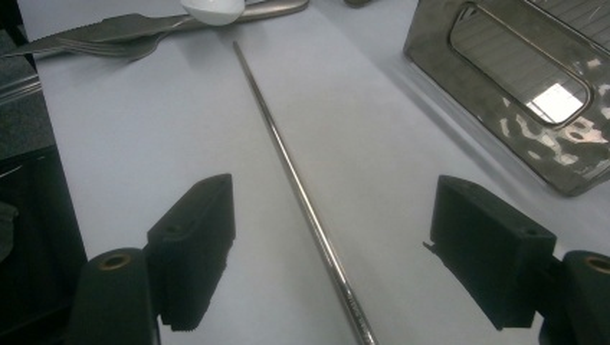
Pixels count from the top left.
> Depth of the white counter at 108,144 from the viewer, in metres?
about 0.199 m
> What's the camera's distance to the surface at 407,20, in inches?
about 10.2 in
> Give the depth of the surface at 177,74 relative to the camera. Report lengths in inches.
about 9.0 in
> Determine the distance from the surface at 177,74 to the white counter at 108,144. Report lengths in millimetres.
about 70 mm
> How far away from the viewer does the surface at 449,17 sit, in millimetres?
about 187 mm
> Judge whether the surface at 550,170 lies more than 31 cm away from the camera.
no
